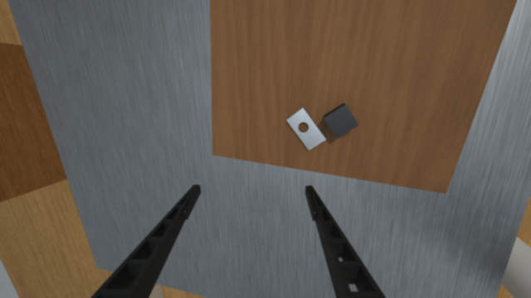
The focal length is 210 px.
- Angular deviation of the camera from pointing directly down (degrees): 23
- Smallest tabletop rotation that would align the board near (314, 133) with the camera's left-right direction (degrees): 51
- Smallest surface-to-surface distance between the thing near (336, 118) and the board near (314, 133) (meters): 0.017
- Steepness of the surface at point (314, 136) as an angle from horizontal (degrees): 0
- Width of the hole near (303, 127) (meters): 0.018
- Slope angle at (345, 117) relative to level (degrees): 0
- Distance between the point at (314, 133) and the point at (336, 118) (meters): 0.051
